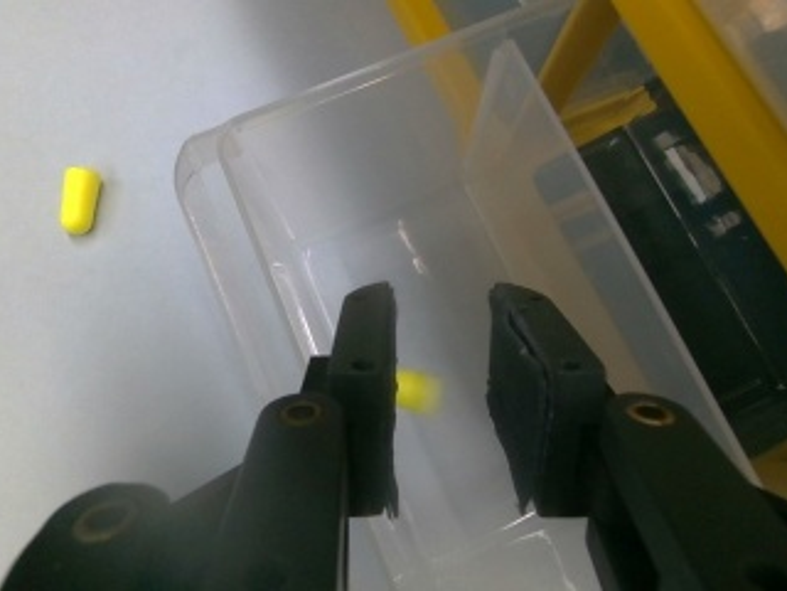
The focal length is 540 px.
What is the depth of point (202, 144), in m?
0.107
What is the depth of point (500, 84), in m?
0.129
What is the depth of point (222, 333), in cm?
19.9
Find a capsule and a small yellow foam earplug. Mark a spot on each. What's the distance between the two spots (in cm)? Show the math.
Capsule: at (82, 183), depth ≈ 19.9 cm
Small yellow foam earplug: at (416, 385), depth ≈ 19.7 cm
Offset across the image ≈ 14.6 cm
Depth offset = 19.9 − 19.7 = 0.2 cm
Total distance = √(offset across the image² + depth offset²) = √(14.6² + 0.2²) = 14.6 cm
